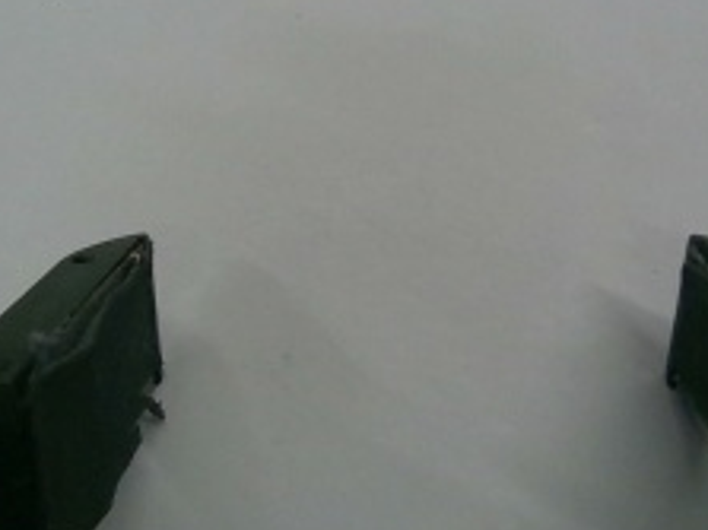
Point <52, 334> and point <96, 185>: distance (centimeters)? Number only.
6.0
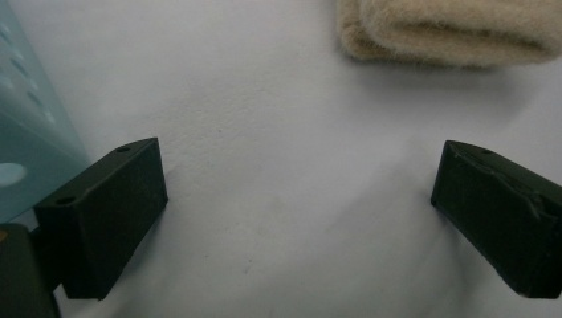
Point <428, 62> and point <130, 15>: distance (centimeters)? Number only.
13.8
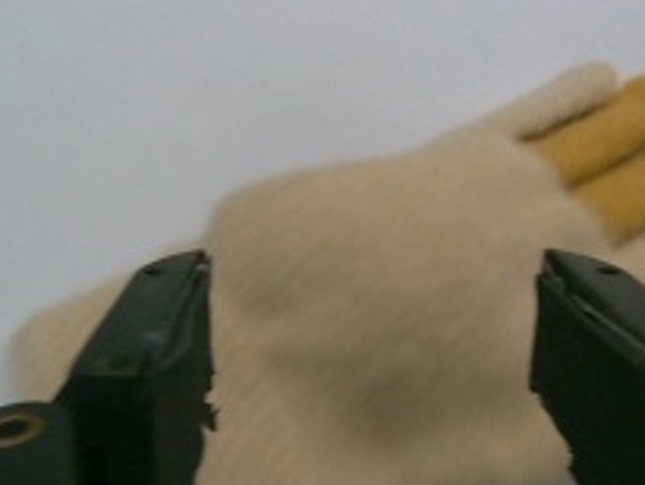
Point <265, 467> and point <228, 187>: distance (centimeters)? Number only.
8.7
